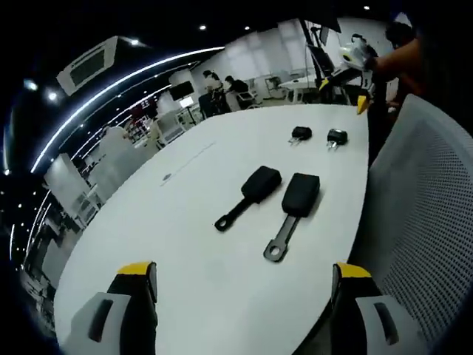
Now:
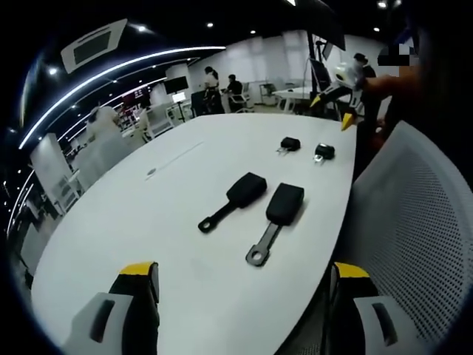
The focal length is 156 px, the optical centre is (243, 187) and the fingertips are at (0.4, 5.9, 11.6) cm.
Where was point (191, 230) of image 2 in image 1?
[207, 230]
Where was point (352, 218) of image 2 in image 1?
[371, 204]
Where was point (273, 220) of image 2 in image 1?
[290, 213]
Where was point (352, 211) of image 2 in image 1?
[370, 196]
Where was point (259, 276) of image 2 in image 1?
[277, 273]
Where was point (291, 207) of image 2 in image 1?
[308, 197]
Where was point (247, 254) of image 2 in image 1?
[265, 250]
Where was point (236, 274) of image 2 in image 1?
[253, 271]
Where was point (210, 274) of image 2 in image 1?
[227, 272]
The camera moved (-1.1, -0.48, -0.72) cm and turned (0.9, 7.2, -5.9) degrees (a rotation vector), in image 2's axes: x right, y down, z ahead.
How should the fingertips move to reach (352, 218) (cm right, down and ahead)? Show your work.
Match in image 1: (371, 204)
Lens distortion: too large to triangulate
Depth ≈ 24.6 cm
Right of the camera ≈ 21.4 cm
Down from the camera ≈ 6.1 cm
From the fingertips = (right, down, depth) - fingertips = (21.4, 6.1, 24.6) - (0.4, 5.9, 11.6) = (21.0, 0.2, 13.0) cm
Would closing now pinch that exact spot? no
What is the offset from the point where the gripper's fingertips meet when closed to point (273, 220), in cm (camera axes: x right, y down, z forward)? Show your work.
Match in image 1: (290, 213)
Lens distortion: small
With the camera's turn undone = (290, 213) rotated by (-0.9, -7.2, 5.9) degrees = (266, 218)
Parallax in x = 266 - 273 = -7 px, too small to triangulate
Depth ≈ 25.0 cm
Right of the camera ≈ 5.1 cm
Down from the camera ≈ 5.5 cm
From the fingertips = (right, down, depth) - fingertips = (5.1, 5.5, 25.0) - (0.4, 5.9, 11.6) = (4.7, -0.4, 13.4) cm
Would closing now pinch that exact spot? no
